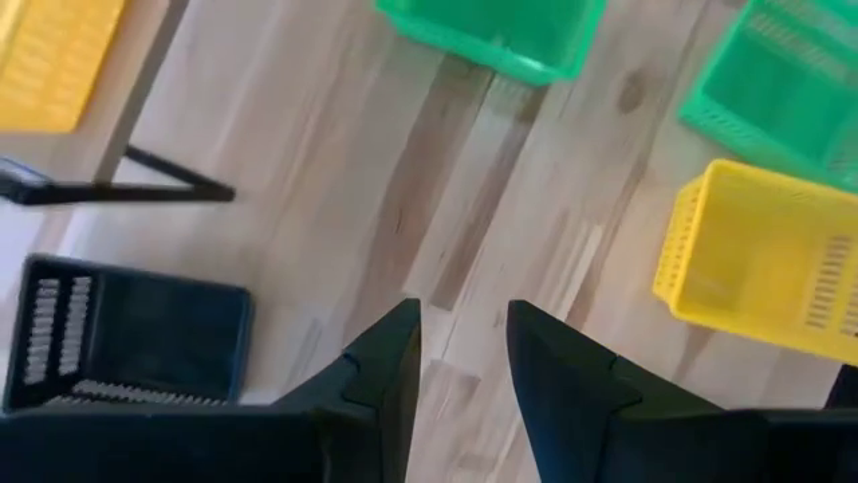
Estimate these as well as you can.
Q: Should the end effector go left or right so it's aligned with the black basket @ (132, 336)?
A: left
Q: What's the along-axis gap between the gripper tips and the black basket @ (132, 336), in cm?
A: 20.5 cm
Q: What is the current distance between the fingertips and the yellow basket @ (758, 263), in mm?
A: 357 mm
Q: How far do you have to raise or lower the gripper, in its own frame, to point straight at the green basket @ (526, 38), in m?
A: up: 0.094 m
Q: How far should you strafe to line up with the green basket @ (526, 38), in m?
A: right: 0.065 m
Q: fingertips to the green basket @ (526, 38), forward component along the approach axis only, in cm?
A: 29.3 cm
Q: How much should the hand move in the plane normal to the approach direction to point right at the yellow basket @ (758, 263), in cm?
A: right: 25.9 cm and down: 8.0 cm
